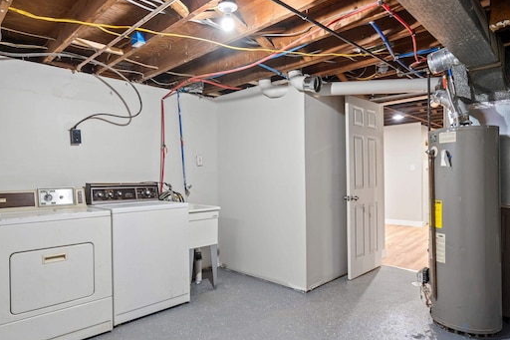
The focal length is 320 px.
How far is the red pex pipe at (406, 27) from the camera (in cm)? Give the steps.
Edge pixels: (384, 1), (418, 64)
Physical size ≈ 42.0 cm
Size in the image = √((418 − 384)² + (64 − 1)²) = 72 px
Distance = focal length × physical size / size in the image = 320 × 42.0 / 72 = 186.7 cm
